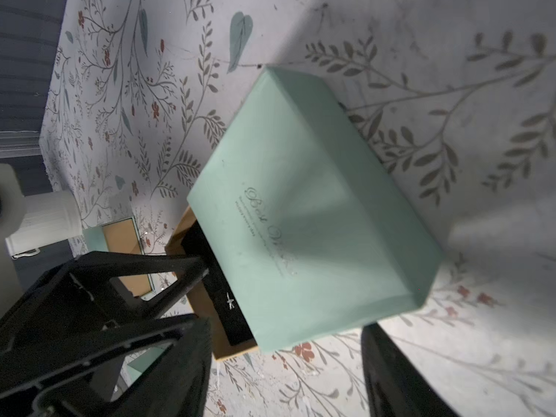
Query: Gripper-to-mint jewelry box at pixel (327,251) alignment offset, please. A rough figure will do.
Result: right by 0.01 meters, then up by 0.03 meters
Query: distance from camera to the mint jewelry box? A rough figure will do.
Result: 0.08 meters
